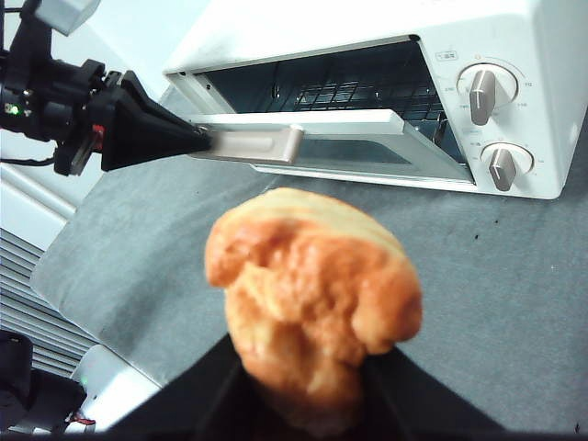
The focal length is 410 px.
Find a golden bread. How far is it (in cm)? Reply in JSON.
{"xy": [312, 294], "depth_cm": 7.9}
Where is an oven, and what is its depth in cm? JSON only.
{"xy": [367, 28], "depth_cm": 27.5}
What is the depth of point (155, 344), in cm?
51.7
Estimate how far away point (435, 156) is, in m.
0.35
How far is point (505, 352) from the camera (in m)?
0.32
